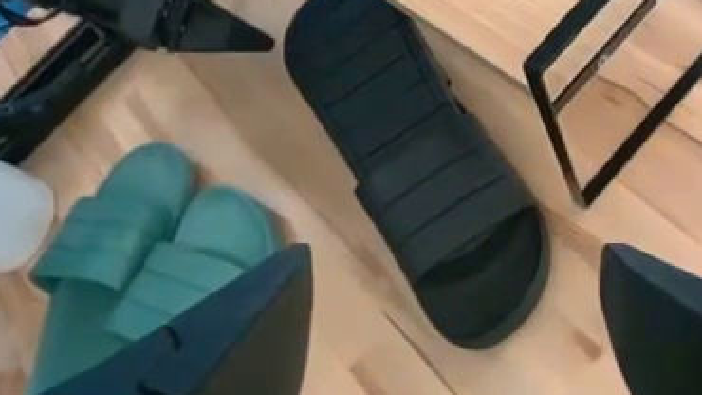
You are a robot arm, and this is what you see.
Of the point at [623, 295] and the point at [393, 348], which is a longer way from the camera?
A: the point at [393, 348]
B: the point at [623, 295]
A: the point at [393, 348]
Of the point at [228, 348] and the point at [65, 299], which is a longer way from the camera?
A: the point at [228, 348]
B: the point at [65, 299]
B: the point at [65, 299]
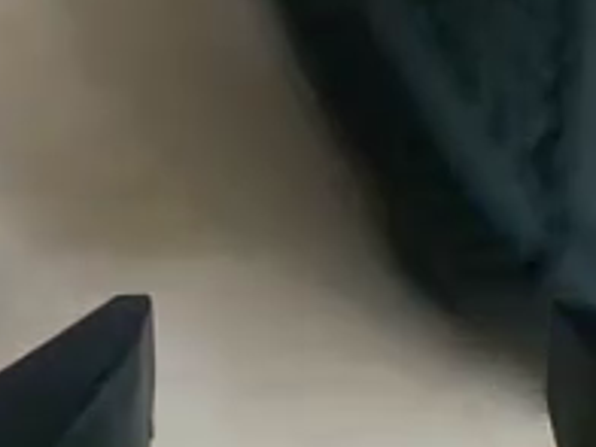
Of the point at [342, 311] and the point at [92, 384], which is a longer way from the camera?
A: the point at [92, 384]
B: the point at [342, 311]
B: the point at [342, 311]
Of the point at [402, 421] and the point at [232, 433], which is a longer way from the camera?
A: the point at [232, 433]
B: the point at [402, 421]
B: the point at [402, 421]
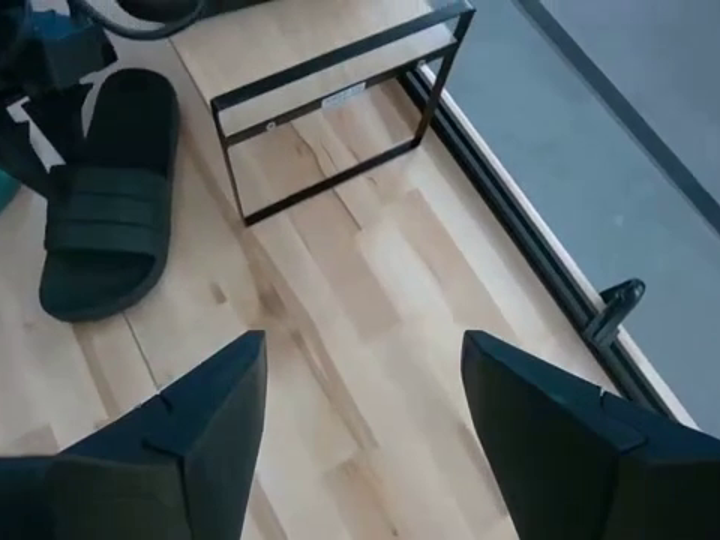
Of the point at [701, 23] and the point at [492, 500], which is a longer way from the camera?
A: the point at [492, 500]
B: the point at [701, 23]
B: the point at [701, 23]
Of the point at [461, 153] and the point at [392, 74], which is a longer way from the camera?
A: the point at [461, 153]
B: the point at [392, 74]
A: the point at [461, 153]
